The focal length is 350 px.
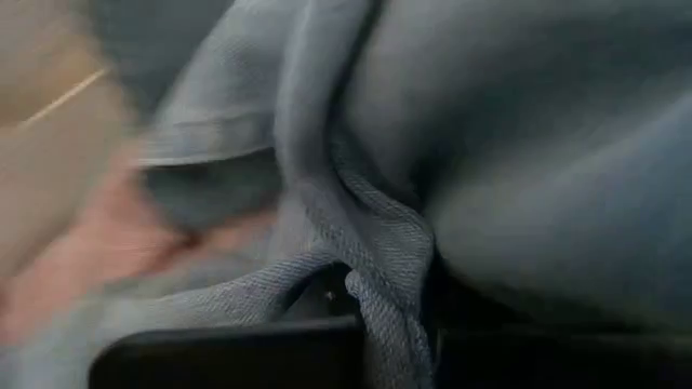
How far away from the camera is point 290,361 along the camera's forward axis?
35 mm

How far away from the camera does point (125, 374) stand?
3.6 centimetres

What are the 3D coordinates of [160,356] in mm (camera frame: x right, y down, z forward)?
(-19, 16, 35)

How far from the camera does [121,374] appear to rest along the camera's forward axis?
3.6 centimetres

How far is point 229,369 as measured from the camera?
0.04 meters

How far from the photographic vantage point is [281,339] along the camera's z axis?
3.6cm

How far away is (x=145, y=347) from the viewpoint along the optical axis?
0.114 ft

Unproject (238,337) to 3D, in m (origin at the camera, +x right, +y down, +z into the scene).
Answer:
(-0.011, 0.014, 0.035)

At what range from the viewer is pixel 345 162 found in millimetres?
92

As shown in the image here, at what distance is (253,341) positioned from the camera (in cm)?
3.5
